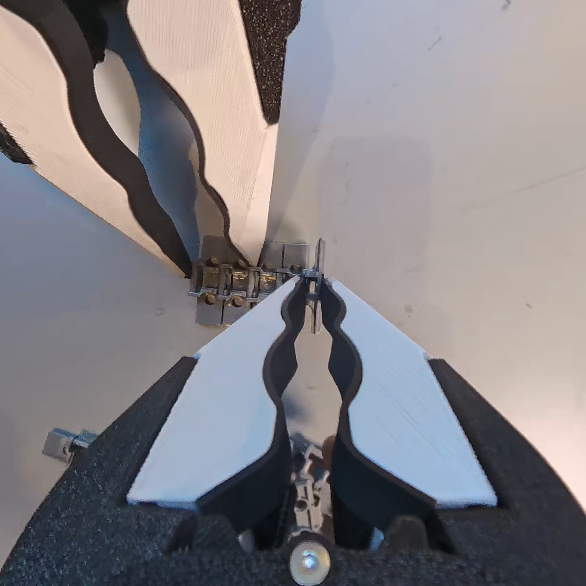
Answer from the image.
farther object (the surface at (279, 350) | the surface at (127, 305))	the surface at (127, 305)
the surface at (42, 274) depth (from camera)	17.3 centimetres
the surface at (256, 310) z distance from camera	11.5 centimetres
